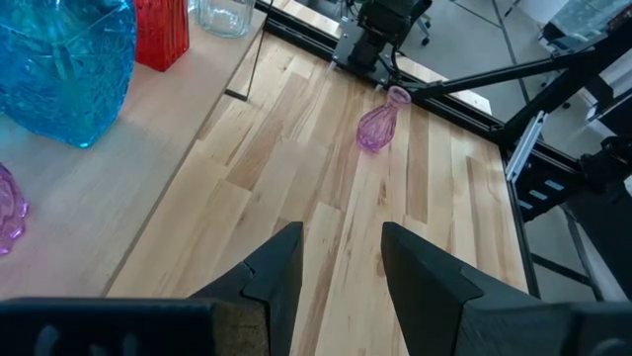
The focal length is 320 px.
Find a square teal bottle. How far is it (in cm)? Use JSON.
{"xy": [66, 38], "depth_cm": 16.1}
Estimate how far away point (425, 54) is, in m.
2.925
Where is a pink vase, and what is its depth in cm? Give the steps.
Location: (376, 127)
Edges: (360, 145), (409, 95)
Size in the image = sqrt((409 - 360)^2 + (145 - 95)^2) = 70 px
Real size ≈ 11.4 cm
Distance = focal length * real size / size in the image = 320 * 11.4 / 70 = 52.1 cm
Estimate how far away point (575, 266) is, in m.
2.029
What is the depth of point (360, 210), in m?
0.470
